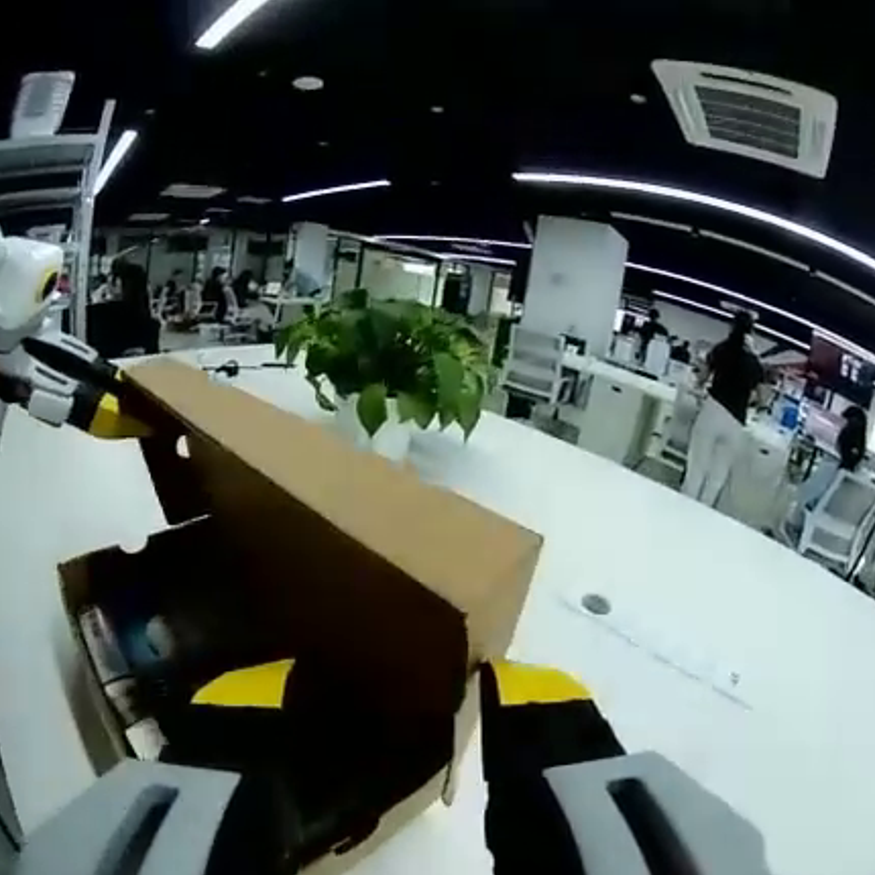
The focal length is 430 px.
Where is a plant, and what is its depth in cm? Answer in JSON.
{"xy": [407, 353], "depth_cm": 62.8}
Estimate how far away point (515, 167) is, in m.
3.478
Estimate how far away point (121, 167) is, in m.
3.661
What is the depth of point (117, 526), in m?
0.475
